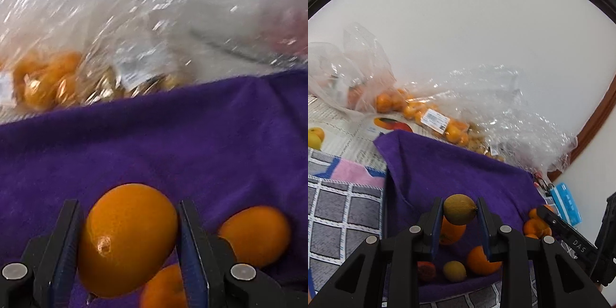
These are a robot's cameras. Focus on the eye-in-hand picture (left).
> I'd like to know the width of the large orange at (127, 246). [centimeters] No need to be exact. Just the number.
3
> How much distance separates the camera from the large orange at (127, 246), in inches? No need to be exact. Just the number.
4
